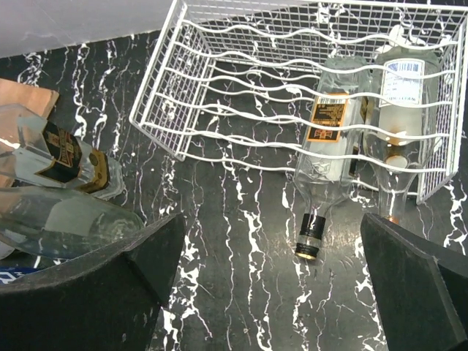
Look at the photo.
[request] To widen the gap between the bottle at 20,148 and the gold label at 330,107 by nudging only the gold label at 330,107, which side of the gold label at 330,107 do you touch, left or right, in the camera's view?
[reply] left
[request] From the viewpoint of someone facing the lens, which side is the bottle at 20,148 on when compared to the gold label at 330,107, left or right?
[reply] right
